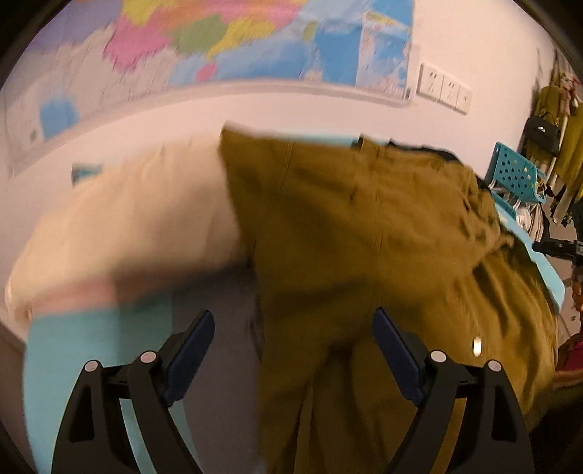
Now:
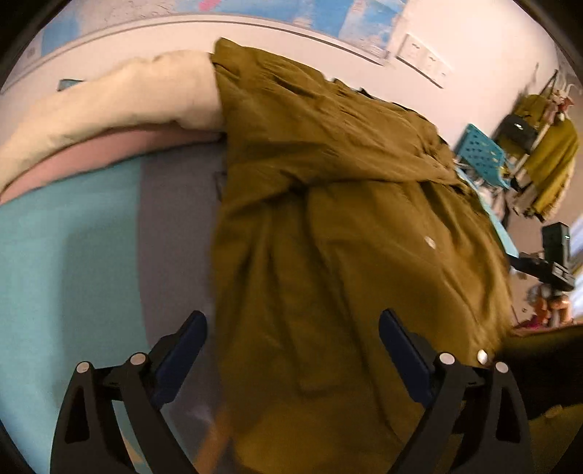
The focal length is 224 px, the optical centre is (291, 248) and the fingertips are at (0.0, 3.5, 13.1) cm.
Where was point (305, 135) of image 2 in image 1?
[343, 265]
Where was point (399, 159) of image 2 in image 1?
[449, 253]
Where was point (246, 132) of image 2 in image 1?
[277, 276]
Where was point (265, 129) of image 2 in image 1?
[297, 268]
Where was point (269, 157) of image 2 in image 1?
[306, 308]
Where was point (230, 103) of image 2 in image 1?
[253, 229]
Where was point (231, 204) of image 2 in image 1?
[271, 385]
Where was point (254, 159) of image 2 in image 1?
[290, 312]
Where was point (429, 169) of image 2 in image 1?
[479, 251]
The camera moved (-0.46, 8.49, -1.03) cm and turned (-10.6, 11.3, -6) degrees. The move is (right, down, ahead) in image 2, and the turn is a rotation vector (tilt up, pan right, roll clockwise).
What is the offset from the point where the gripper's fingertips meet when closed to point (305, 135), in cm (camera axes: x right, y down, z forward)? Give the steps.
In image 1: (343, 265)
Lens distortion: too large to triangulate
Depth ≈ 17.1 cm
Right of the camera ≈ 1.2 cm
Down from the camera ≈ -9.5 cm
Offset = (right, down, depth) − fingertips = (1.2, -9.5, 17.1) − (0.0, 3.5, 13.1) = (1.2, -13.0, 4.0) cm
Between the fingers? no
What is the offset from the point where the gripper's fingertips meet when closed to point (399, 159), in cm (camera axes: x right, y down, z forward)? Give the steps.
In image 1: (449, 253)
Lens distortion: too large to triangulate
Depth ≈ 22.4 cm
Right of the camera ≈ 12.6 cm
Down from the camera ≈ -10.3 cm
Offset = (right, down, depth) − fingertips = (12.6, -10.3, 22.4) − (0.0, 3.5, 13.1) = (12.6, -13.8, 9.3) cm
Between the fingers? no
